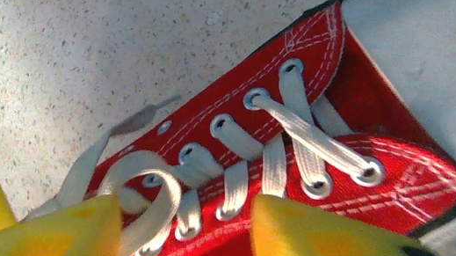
(1) With respect to the gripper, is the shoe located on the left or on the right?
Solution: right
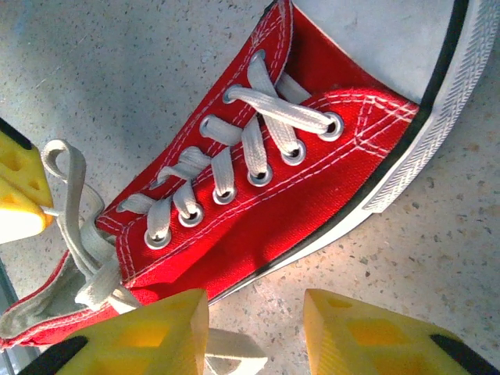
(2) With respect to the gripper, is the rubber sole @ (x=469, y=39) located on the left or on the right?
Solution: right
